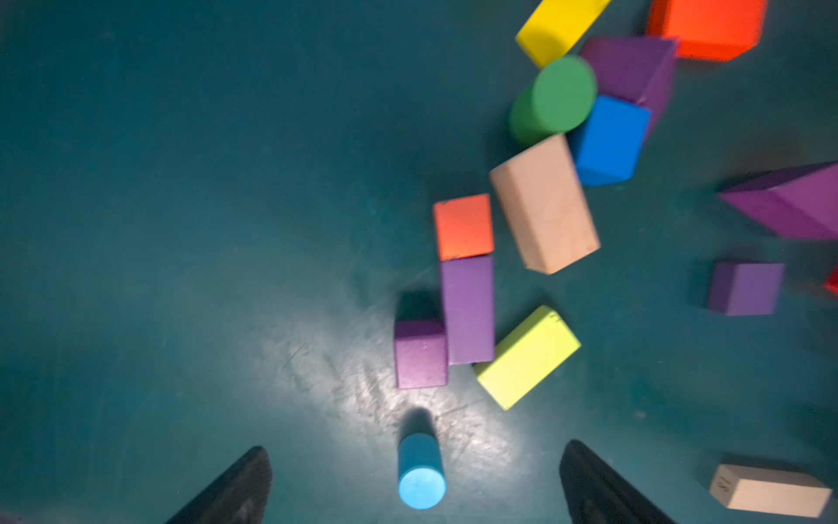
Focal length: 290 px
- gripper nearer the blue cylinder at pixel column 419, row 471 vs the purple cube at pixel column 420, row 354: the purple cube
